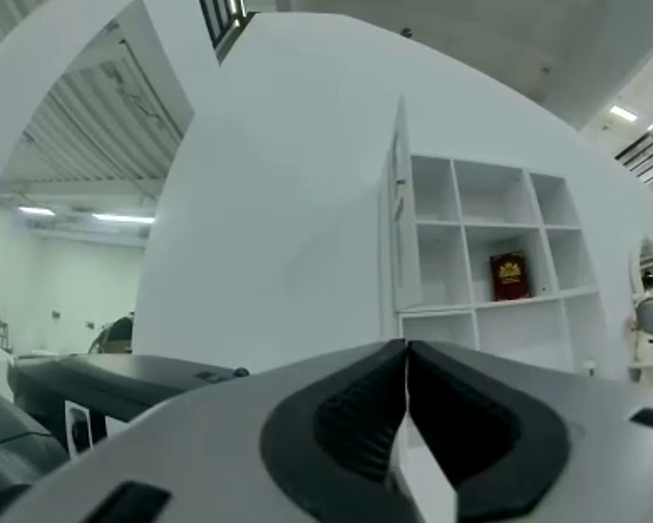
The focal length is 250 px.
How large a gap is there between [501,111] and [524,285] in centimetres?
138.4

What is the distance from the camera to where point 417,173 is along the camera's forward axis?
107.2cm

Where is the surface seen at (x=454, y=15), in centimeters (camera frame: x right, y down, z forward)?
(194.1, -429.3, 274.8)

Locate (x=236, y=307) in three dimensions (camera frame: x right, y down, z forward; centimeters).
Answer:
(-38.4, 19.9, 112.7)

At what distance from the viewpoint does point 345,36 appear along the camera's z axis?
162.0 cm

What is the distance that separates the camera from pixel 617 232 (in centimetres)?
104.3

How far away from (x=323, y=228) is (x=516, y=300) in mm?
888

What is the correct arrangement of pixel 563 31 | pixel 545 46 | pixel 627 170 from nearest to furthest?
pixel 627 170 < pixel 563 31 < pixel 545 46

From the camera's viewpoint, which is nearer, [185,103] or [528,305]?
[528,305]

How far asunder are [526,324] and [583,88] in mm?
6303

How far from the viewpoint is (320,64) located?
151.5cm

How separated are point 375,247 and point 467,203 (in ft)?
1.803

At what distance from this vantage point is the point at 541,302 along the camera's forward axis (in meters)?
0.990

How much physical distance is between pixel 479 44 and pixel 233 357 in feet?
19.084

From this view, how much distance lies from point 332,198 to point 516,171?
0.942 metres

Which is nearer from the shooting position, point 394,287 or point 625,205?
point 394,287

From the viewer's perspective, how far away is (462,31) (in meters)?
2.954

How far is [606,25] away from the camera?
1.441 metres

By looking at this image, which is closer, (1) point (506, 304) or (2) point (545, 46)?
(1) point (506, 304)

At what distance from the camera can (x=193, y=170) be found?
52.32 inches

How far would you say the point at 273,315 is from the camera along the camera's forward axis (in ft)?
3.634

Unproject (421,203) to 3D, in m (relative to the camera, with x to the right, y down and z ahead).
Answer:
(0.454, -0.279, 1.151)

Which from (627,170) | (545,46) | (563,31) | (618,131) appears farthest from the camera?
(618,131)
